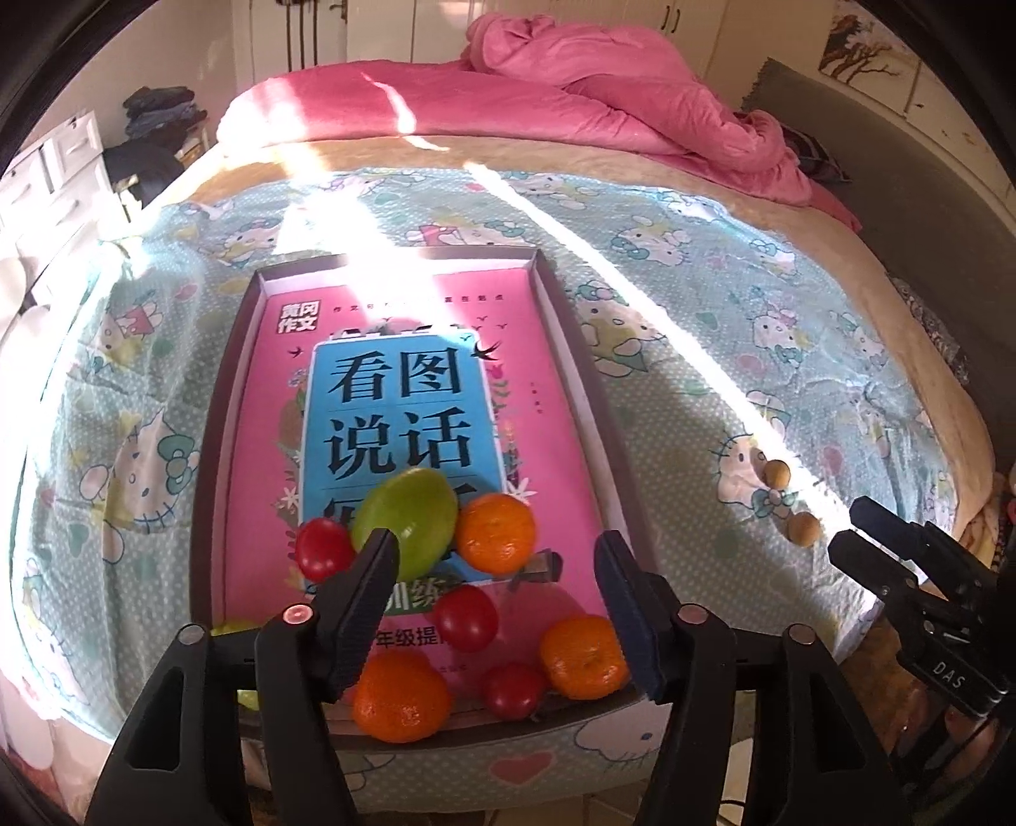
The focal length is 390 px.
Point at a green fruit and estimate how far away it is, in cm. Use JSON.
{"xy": [418, 503], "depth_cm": 15.6}
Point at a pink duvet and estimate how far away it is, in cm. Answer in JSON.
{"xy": [566, 104], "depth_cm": 53.6}
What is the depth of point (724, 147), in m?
0.462
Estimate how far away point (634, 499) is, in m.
0.188
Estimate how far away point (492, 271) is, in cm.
28.5
